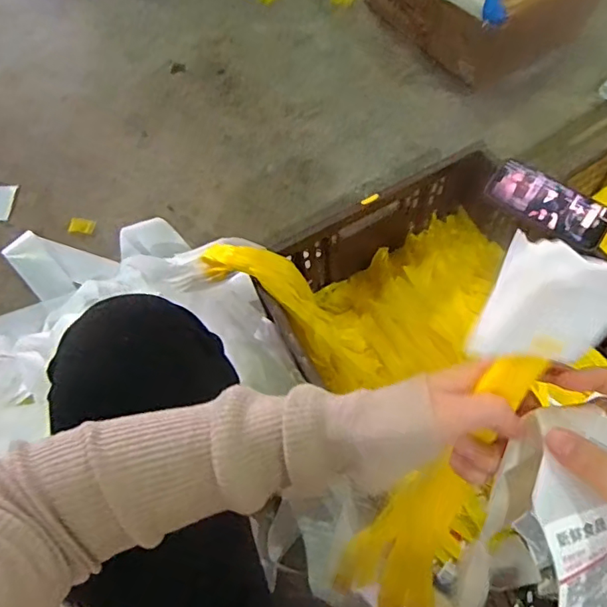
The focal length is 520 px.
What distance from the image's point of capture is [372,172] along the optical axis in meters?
1.035

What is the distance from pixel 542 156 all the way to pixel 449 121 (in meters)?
0.201

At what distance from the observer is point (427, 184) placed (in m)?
0.767

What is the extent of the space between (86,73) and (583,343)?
1.222 meters

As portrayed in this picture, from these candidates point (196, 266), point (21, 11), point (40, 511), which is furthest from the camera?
point (21, 11)

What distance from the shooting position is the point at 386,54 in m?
1.141

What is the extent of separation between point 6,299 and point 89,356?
690mm

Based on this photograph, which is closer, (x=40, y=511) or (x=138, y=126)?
(x=40, y=511)

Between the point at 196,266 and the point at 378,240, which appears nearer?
the point at 196,266

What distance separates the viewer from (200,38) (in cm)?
122.6

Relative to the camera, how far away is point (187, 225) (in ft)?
3.335

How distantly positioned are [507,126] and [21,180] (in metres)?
0.992

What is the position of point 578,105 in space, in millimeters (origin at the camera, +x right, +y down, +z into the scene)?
(558, -402, 1018)

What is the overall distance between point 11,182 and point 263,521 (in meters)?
0.844

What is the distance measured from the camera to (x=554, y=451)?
0.839 ft

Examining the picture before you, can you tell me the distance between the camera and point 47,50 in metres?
1.208

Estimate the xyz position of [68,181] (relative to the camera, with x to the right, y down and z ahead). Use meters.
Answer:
(-0.478, -0.249, 1.102)

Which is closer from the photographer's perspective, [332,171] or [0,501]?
[0,501]

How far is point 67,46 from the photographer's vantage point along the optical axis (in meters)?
1.216

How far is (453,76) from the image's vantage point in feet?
3.562

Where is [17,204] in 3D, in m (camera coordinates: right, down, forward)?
(-0.567, -0.199, 1.084)

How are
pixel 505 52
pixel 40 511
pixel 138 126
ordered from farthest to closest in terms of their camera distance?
pixel 138 126
pixel 505 52
pixel 40 511

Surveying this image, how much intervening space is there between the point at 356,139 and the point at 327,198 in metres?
0.148
